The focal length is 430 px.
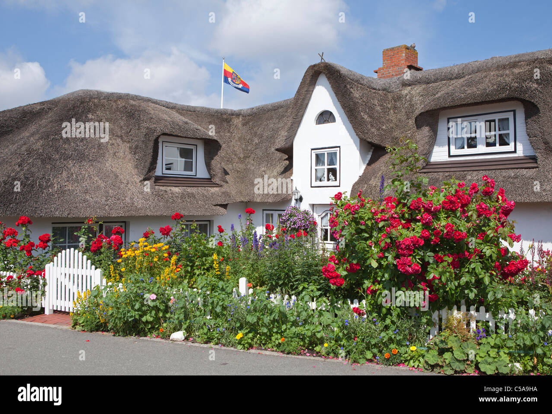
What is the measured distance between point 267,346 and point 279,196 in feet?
27.7

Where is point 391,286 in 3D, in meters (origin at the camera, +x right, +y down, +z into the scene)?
(1.48, 1.03, 5.46)

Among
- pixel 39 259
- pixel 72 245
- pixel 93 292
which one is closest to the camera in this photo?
pixel 93 292

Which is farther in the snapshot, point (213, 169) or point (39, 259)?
point (213, 169)

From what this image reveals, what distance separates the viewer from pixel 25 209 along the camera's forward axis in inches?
410

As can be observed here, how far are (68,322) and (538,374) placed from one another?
7.32 metres

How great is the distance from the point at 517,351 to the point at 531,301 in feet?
2.37

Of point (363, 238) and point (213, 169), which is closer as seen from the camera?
point (363, 238)

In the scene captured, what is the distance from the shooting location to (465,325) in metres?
5.37

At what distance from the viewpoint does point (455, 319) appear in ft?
17.6

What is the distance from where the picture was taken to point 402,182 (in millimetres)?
5697

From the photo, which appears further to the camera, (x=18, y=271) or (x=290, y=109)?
(x=290, y=109)

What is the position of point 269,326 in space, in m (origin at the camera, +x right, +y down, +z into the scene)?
(-0.09, 1.70, 6.04)

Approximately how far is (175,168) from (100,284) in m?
7.47

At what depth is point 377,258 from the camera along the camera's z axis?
5464 millimetres

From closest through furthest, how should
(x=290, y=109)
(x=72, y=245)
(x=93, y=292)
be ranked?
(x=93, y=292) → (x=72, y=245) → (x=290, y=109)

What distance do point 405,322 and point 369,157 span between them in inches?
340

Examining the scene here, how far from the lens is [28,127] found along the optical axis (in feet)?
43.5

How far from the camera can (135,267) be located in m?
7.99

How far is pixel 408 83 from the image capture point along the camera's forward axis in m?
14.5

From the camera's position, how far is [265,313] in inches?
242

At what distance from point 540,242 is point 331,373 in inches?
282

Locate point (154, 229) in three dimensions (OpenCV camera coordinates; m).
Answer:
(-3.77, 0.71, 13.26)
